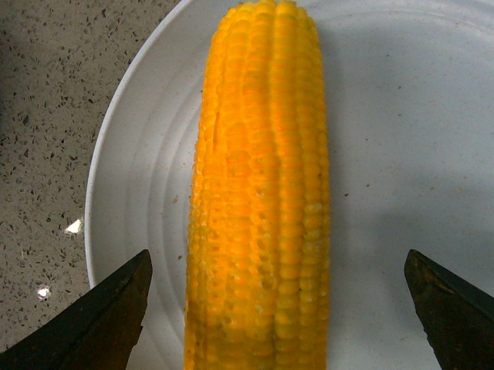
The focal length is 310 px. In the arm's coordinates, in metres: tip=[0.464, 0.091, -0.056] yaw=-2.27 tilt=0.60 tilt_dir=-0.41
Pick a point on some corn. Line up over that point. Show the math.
Corn: at (262, 177)
Where the gripper would land: (271, 257)
Error right in the image: about -0.001 m
Error up in the image: about 0.025 m
Image right, in the arm's axes = (cos(yaw), sin(yaw)) = (cos(-2.27), sin(-2.27)) = (-0.644, -0.765)
Image up, in the arm's axes = (-sin(yaw), cos(yaw)) = (0.765, -0.644)
Move = error right * image right + error up * image up = -0.001 * (-0.644, -0.765) + 0.025 * (0.765, -0.644) = (0.020, -0.015) m
Target = tip + move = (0.464, 0.091) + (0.020, -0.015) = (0.484, 0.076) m
Length of the move = sqrt(0.020^2 + (-0.015)^2) = 0.025 m
Already lined up (within 0.02 m)? 0.025 >= 0.02, so no
